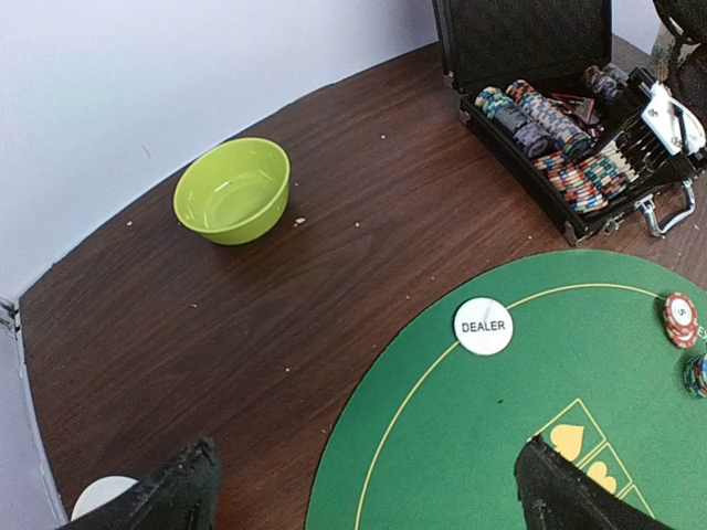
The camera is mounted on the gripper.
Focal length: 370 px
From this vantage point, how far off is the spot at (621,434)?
0.227m, roughly.
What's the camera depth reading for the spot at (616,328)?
It's 0.267m away.
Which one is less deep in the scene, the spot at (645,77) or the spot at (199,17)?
The spot at (645,77) is in front.
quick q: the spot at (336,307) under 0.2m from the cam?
no
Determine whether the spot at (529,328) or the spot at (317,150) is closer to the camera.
The spot at (529,328) is the nearer one.
